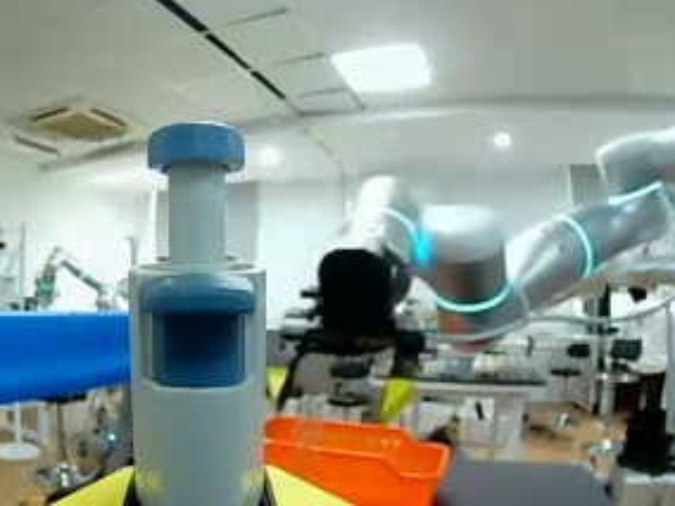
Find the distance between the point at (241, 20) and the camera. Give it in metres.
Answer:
Maybe 2.698 m.
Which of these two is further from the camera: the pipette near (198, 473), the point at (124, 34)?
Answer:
Probably the point at (124, 34).
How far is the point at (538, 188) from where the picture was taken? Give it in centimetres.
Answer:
The point at (538, 188) sits about 528.1 cm away.
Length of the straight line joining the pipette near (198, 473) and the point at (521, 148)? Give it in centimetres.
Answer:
About 523.6 cm, straight-line.
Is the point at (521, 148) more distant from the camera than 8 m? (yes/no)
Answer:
No.
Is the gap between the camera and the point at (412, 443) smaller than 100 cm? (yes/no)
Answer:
Yes.
